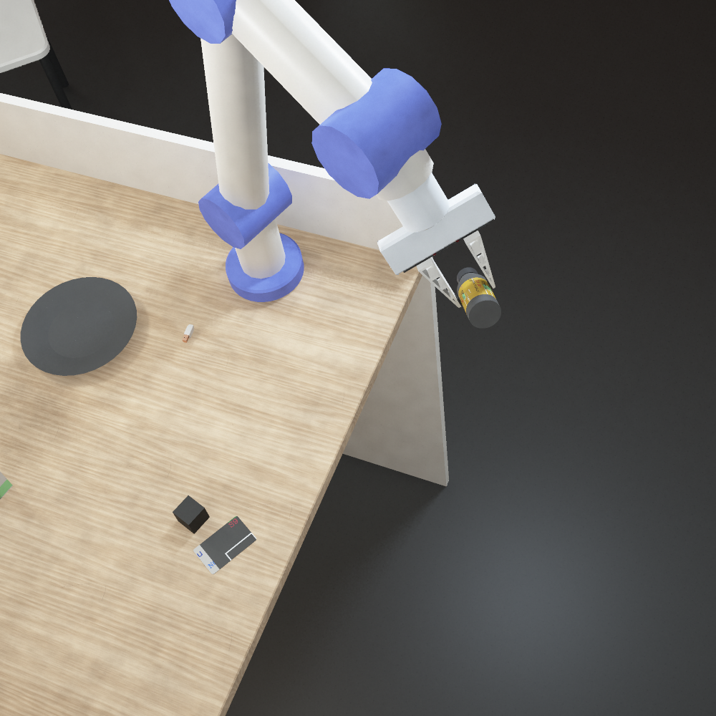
Is the spot at (298,276) or is the bottle @ (477,298) the farther one from the camera?
a. the bottle @ (477,298)
b. the spot at (298,276)
-> b
depth from camera for the cube @ (191,514)
a. 1 ft
b. 5 ft
c. 2 ft
-> b
What depth would a depth sensor at the camera report for the plug @ (188,333)?
a. 6 ft
b. 27 ft
c. 13 ft
-> a
How far into the scene is the plate @ (78,326), counting from the camera? I need it in feet. No need to be exact.
-> 6 ft
